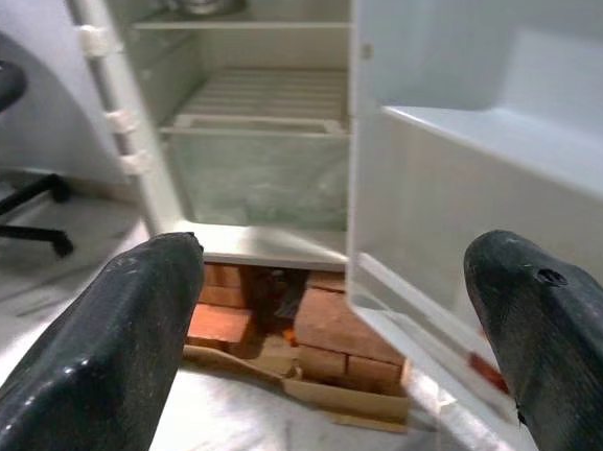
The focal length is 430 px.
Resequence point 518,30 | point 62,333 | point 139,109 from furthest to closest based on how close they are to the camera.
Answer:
point 139,109, point 518,30, point 62,333

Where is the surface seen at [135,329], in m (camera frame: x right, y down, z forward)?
(-0.025, 0.016, 0.065)

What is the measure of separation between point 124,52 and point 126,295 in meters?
0.721

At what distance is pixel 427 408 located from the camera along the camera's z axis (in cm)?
83.9

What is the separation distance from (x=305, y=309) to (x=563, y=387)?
758 mm

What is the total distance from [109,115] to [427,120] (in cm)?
51.2

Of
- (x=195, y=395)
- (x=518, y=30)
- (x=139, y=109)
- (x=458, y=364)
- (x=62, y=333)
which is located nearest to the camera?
(x=62, y=333)

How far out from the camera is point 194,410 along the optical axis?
2.809 feet

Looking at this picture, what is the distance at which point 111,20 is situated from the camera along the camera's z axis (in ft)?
2.097

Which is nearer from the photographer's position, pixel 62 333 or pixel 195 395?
pixel 62 333

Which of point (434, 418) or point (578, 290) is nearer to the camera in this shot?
point (578, 290)

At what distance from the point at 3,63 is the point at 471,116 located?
116.4 centimetres

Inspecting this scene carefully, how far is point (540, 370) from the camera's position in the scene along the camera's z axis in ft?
0.233

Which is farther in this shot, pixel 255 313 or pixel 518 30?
pixel 255 313

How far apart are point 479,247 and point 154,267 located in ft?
0.225

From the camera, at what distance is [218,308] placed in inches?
38.18

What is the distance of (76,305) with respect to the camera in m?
0.066

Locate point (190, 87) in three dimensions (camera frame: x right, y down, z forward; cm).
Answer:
(-22.9, -28.6, 88.3)

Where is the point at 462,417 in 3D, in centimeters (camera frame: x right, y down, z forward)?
(31.8, 38.0, 82.3)

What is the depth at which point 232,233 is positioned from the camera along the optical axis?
0.901m

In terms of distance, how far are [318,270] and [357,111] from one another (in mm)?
450

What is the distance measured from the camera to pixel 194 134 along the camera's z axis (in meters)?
0.797

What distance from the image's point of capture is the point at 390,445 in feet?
2.598
